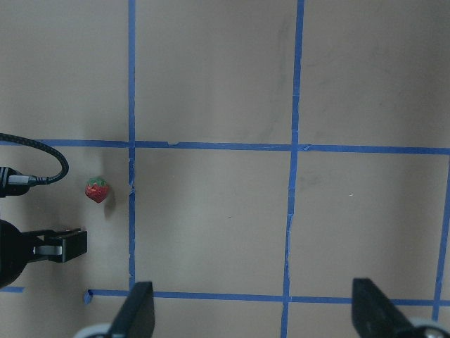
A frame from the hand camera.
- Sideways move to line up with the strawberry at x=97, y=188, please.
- For the strawberry at x=97, y=188: 20.0cm to the left.
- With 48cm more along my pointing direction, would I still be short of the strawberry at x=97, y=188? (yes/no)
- No
